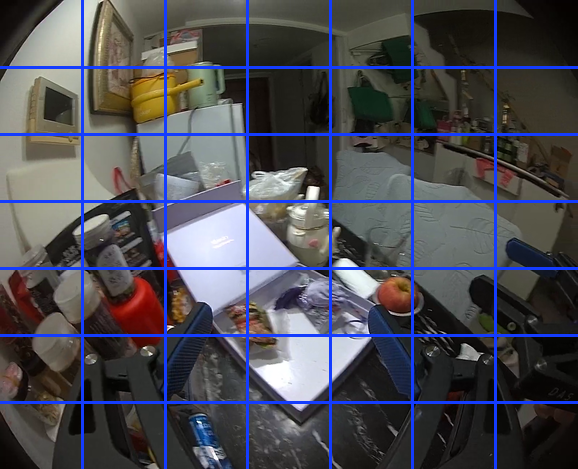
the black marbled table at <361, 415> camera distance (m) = 0.24
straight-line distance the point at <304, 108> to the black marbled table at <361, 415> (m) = 3.28
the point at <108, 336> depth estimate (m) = 0.18
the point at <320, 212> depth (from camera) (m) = 0.47
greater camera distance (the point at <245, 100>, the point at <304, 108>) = point at <245, 100>
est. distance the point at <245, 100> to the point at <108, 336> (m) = 3.91
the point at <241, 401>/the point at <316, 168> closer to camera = point at <241, 401>
